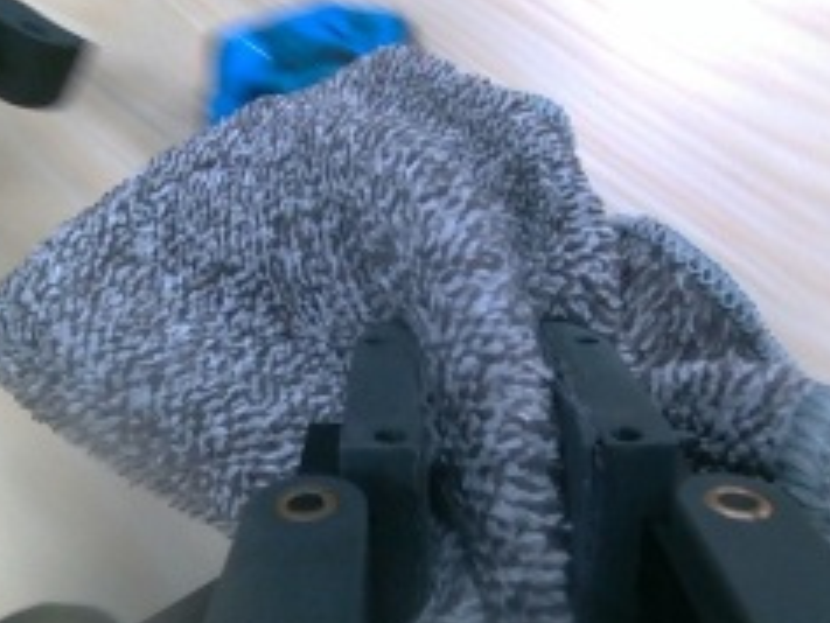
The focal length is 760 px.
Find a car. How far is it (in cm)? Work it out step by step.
Pixel: (302, 50)
Opposite edges: (210, 79), (383, 11)
Apparent span = sqrt((383 - 210)^2 + (79 - 11)^2) = 186 px
True span ≈ 6.0 cm
Distance = focal length * true span / apparent span = 760 * 6.0 / 186 = 24.5 cm
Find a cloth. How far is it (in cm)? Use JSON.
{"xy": [337, 215], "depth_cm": 10.3}
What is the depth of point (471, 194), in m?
0.098
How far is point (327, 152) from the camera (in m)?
0.109
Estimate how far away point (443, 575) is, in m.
0.082
